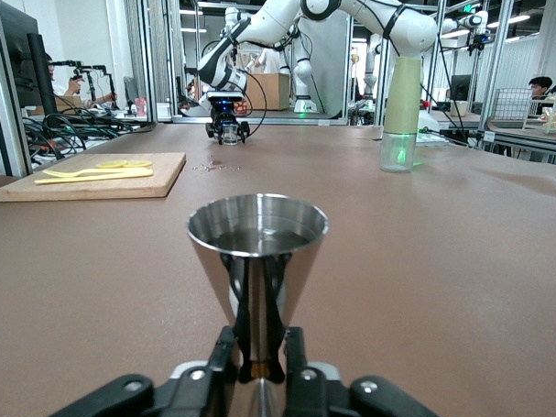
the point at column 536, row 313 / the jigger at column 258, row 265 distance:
26.6cm
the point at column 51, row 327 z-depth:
24.6cm
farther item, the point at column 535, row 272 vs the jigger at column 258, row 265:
the point at column 535, row 272
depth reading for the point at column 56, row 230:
41.6cm
